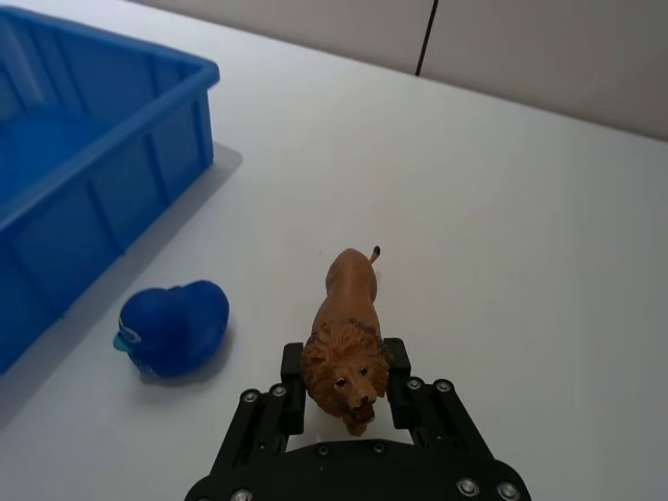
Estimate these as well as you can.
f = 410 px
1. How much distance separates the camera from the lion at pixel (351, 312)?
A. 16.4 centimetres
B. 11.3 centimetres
A
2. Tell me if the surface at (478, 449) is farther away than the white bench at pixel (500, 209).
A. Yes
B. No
B
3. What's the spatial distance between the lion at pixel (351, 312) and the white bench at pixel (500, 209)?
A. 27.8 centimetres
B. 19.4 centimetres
B
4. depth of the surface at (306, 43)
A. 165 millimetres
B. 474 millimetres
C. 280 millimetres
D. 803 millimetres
B
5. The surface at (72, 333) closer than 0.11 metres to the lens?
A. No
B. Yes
A
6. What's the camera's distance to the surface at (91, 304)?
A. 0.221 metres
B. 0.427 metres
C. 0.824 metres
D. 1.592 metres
A
